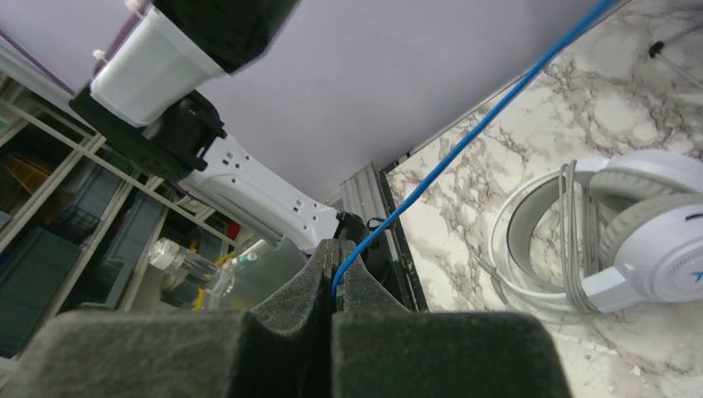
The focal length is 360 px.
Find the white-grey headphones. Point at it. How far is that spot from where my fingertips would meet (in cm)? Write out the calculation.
Where the fingertips would meet: at (340, 247), depth ≈ 14.9 cm
White-grey headphones: at (637, 263), depth ≈ 30.2 cm
Ahead = object depth − fingertip depth = 30.2 − 14.9 = 15.3 cm
Right of the fingertips ≈ 24.7 cm
Down from the fingertips ≈ 3.4 cm
Distance = √(ahead² + right² + down²) = √(15.3² + 24.7² + 3.4²) = 29.3 cm
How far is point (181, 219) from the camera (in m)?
2.739
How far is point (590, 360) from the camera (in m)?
0.355
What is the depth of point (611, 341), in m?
0.352
